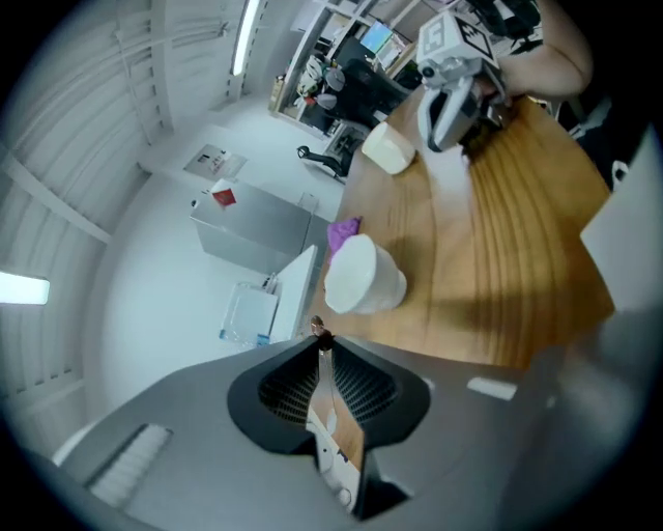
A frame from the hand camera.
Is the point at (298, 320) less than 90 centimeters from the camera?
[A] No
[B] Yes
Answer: B
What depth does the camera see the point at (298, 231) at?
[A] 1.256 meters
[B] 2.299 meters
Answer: A
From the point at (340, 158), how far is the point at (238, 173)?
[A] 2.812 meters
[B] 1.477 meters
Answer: B
